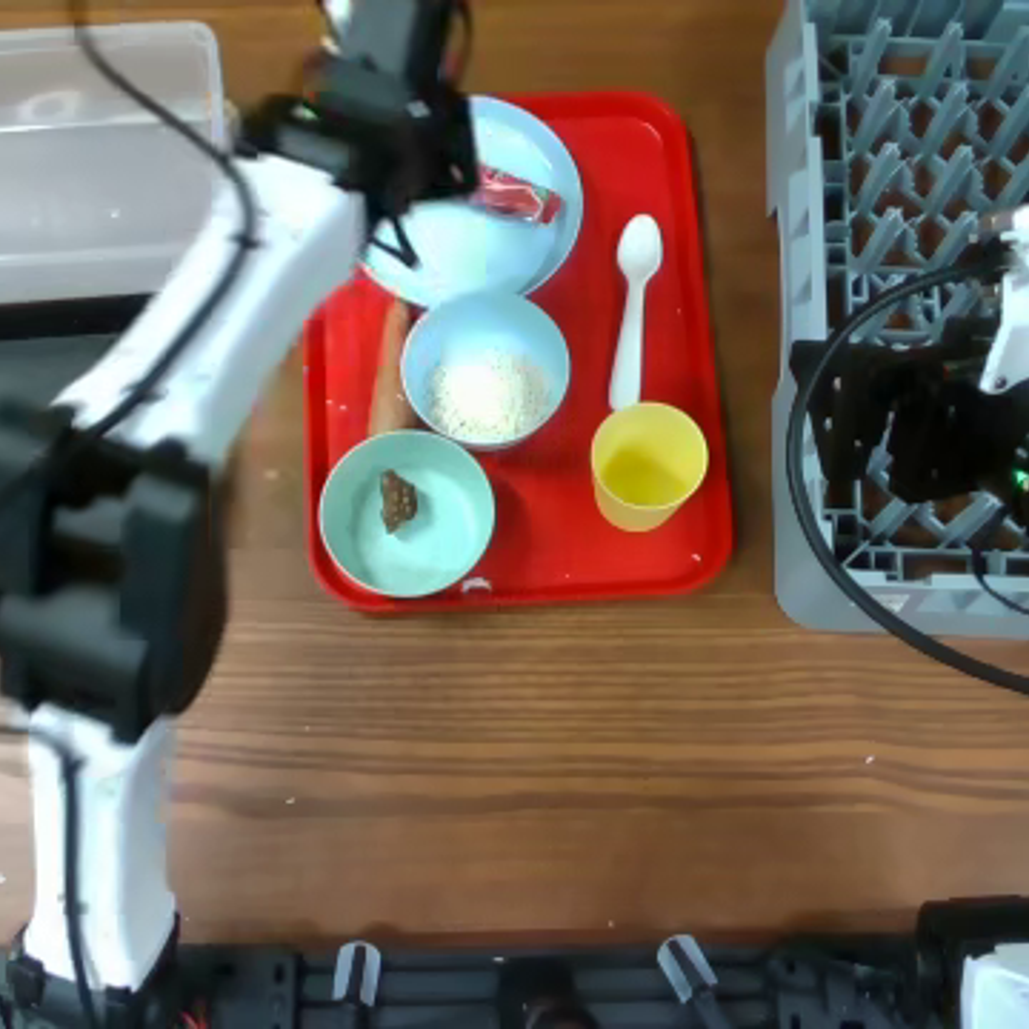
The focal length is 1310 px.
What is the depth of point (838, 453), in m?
0.60
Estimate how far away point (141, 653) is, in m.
0.53
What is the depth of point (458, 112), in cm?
79.4
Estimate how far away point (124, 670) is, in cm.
53.4
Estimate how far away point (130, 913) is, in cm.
64.4
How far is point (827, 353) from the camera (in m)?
0.61
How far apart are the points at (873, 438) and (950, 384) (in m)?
0.04
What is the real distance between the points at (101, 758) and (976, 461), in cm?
40.8
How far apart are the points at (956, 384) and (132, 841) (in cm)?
42.9
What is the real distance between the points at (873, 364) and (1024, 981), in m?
0.32
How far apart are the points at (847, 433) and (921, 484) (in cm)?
4.1
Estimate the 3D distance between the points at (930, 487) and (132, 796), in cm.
38.9
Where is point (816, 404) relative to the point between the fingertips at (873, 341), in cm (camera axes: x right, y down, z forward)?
-4.0, 3.6, -4.0
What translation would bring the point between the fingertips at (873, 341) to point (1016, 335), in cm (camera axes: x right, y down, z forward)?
6.3, 0.0, -2.5
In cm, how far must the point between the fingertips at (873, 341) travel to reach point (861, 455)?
9.4
